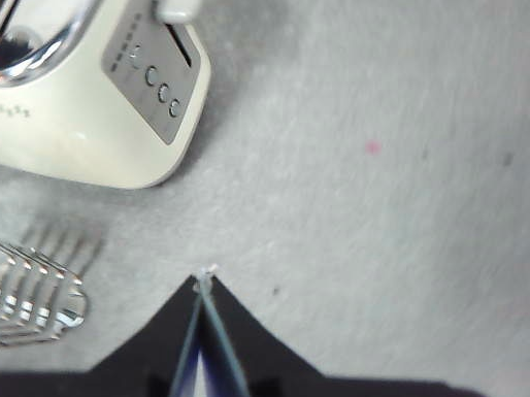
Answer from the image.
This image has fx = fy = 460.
In the approach direction, what's the distance between the fingertips and the dark grey button @ 175,109, in metres?
0.241
In the approach direction, what's the distance between the fingertips and the boxy cream toaster, in metres?
0.157
Tell me whether the dark grey button @ 175,109 is above or below the gripper axis in the wrist view, and how far. Answer in metres.
up 0.005
Before approaching the boxy cream toaster, how far must I move horizontally and vertically to be lined up, in metres?
left 0.072, up 0.036
Do I correct left or right to get aligned with the dark grey button @ 175,109?
left
